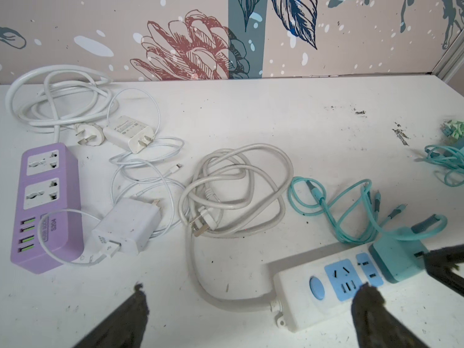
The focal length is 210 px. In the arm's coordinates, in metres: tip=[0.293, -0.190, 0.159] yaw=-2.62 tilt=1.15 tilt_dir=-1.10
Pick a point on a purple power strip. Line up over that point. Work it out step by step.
Purple power strip: at (46, 205)
Spot straight below the gripper: (231, 333)
Offset right in the image ≈ -0.216 m
Offset up in the image ≈ 0.112 m
Image right, in the arm's axes = (cos(yaw), sin(yaw)) = (cos(-2.62), sin(-2.62)) = (-0.867, -0.498)
Image up, in the arm's axes = (-sin(yaw), cos(yaw)) = (0.498, -0.867)
Move = offset right × image right + offset up × image up = -0.216 × (-0.867, -0.498) + 0.112 × (0.498, -0.867) = (0.243, 0.010) m
Goal = tip + move = (0.293, -0.190) + (0.243, 0.010) = (0.536, -0.180) m
Length of the move = √(0.243² + 0.010²) = 0.243 m
Lined up before the move (within 0.02 m)? 0.243 ≥ 0.02, so no
